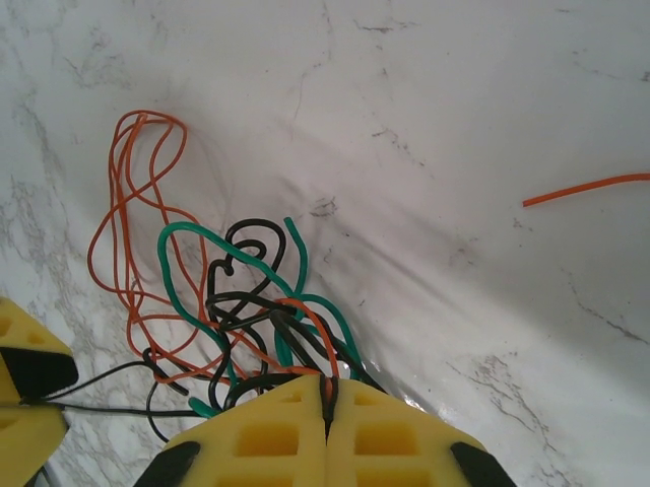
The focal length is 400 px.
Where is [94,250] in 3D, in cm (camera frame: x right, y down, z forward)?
(-14.6, 0.2, 25.2)

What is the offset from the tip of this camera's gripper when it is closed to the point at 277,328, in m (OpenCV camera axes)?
(-0.018, -0.006, 0.052)

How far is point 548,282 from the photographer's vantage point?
0.122 meters

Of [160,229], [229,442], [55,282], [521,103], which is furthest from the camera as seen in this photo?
[55,282]

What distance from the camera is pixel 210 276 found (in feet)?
0.620

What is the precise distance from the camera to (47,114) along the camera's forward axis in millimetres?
281

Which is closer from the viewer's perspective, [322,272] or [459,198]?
[459,198]

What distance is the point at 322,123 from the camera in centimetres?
16.4

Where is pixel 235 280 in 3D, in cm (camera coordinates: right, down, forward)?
(-4.3, 1.6, 19.0)

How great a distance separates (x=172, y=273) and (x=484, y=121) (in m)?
0.167

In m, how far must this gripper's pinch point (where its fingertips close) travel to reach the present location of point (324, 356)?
0.062

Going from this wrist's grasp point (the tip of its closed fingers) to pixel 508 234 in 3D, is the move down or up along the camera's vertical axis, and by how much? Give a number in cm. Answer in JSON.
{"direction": "up", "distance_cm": 3.9}

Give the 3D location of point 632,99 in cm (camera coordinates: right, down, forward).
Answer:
(8.6, -4.1, 11.1)

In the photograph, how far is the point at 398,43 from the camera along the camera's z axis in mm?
146

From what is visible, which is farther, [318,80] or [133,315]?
[133,315]

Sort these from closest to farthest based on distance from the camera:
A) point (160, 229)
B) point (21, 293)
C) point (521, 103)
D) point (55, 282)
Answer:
point (521, 103) < point (160, 229) < point (55, 282) < point (21, 293)

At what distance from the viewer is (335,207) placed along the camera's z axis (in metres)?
0.161

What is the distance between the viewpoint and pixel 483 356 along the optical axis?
133 mm

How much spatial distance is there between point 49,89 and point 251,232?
0.699 ft

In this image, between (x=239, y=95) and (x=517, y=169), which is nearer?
(x=517, y=169)

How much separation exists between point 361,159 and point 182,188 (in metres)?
0.103

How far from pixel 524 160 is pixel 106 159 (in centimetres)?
23.2

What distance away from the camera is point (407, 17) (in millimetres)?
144

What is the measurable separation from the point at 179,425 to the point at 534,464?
6.74 inches

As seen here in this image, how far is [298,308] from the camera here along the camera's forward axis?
0.148 metres

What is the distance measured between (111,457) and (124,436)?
0.85 inches

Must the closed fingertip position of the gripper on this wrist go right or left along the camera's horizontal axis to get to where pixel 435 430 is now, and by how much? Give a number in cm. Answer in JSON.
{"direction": "right", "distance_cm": 1.8}
